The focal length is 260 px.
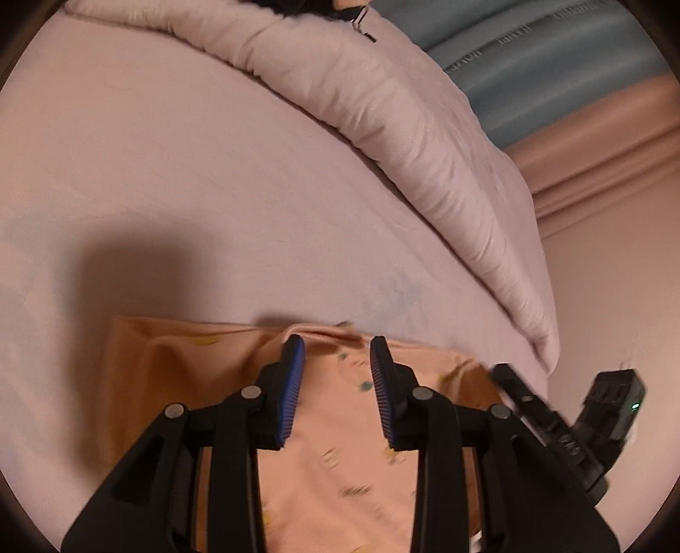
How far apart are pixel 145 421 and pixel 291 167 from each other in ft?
0.627

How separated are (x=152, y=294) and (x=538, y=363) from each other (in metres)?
0.885

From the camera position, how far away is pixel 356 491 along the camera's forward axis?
0.432ft

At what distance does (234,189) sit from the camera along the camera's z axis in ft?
0.493

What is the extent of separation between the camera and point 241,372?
0.118 m

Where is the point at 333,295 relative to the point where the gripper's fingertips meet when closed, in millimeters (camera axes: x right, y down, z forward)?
(-4, -24, 48)

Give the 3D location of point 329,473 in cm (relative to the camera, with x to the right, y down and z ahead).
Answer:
(-0.7, 11.8, 12.7)

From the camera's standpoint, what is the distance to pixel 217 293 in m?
0.127

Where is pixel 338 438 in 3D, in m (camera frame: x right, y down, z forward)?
(-0.001, 0.098, 0.140)

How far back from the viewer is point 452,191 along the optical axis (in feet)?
0.844

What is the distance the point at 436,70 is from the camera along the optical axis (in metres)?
0.531

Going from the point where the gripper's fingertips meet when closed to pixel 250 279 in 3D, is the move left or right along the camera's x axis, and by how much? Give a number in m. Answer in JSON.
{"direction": "left", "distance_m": 0.051}

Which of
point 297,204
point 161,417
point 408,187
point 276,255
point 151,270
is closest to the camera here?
point 161,417

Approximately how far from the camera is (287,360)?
99mm

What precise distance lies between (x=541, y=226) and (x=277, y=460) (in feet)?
4.688

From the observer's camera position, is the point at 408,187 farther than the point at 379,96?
Yes

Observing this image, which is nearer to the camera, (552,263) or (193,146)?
(193,146)

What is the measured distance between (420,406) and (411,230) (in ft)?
0.739

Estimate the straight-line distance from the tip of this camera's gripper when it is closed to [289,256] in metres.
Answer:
0.068

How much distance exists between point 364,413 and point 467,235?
0.240m

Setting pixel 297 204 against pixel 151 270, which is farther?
pixel 297 204

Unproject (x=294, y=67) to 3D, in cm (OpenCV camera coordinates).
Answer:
(-4.0, -18.7, 17.3)

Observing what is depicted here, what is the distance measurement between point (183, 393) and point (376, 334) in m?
0.141

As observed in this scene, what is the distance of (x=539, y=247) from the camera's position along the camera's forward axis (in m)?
0.726

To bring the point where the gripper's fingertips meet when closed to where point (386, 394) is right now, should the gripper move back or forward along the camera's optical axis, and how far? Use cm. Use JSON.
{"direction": "back", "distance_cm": 4.8}

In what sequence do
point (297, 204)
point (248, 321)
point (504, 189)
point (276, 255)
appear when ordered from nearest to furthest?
1. point (248, 321)
2. point (276, 255)
3. point (297, 204)
4. point (504, 189)

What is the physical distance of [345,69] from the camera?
181 mm
